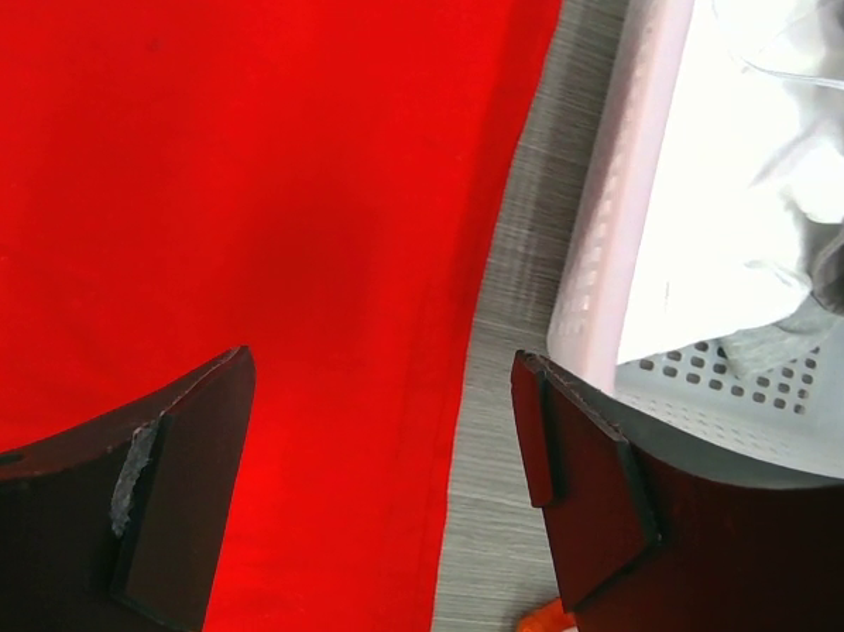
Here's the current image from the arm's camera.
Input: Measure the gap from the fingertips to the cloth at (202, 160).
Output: Roughly 164 mm
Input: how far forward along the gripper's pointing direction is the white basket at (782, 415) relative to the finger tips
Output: Roughly 78 mm
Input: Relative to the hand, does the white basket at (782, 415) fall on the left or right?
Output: Right
